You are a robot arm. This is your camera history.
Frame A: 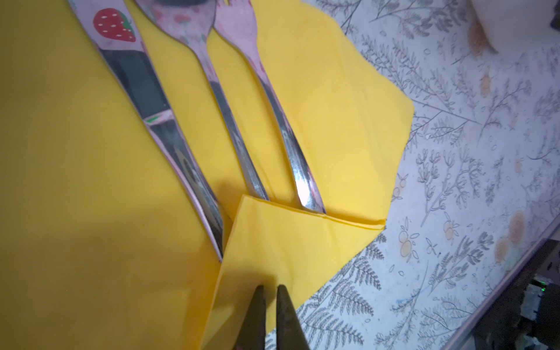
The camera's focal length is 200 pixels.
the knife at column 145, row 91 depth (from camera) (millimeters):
78
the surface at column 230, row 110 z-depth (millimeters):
91
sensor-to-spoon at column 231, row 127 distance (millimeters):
92
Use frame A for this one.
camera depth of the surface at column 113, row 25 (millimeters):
74
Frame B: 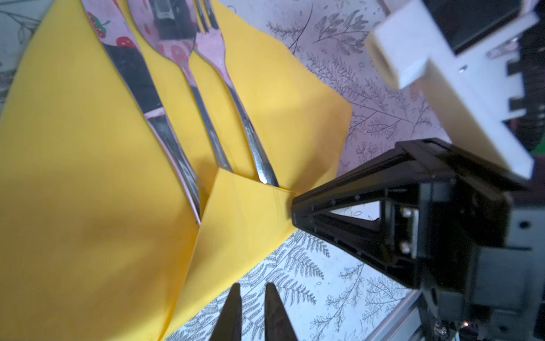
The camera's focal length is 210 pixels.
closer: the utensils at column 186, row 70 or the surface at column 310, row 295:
utensils at column 186, row 70
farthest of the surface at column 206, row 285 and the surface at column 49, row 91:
surface at column 206, row 285
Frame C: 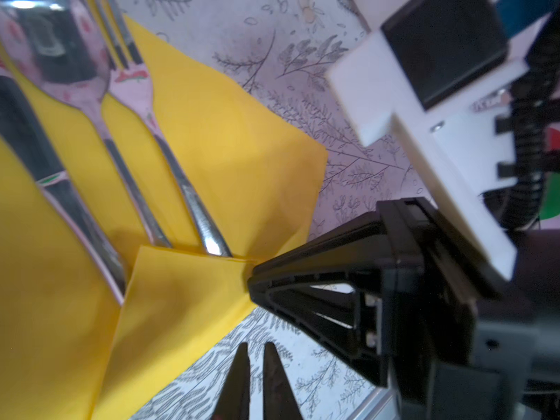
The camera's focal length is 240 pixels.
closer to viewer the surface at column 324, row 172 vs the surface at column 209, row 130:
surface at column 209, row 130
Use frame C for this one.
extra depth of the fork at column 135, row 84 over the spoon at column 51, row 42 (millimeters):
25
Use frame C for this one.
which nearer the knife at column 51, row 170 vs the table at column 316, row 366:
knife
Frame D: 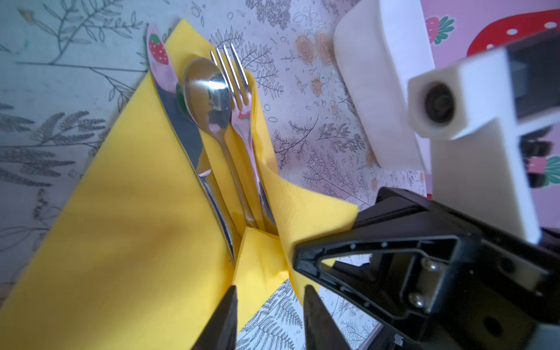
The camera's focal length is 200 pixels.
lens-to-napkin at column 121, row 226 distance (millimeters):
111
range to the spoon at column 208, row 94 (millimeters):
140
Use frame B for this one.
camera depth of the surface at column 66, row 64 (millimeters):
97
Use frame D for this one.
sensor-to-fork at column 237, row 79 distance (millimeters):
161
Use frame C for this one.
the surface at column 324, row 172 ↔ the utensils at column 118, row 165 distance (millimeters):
137
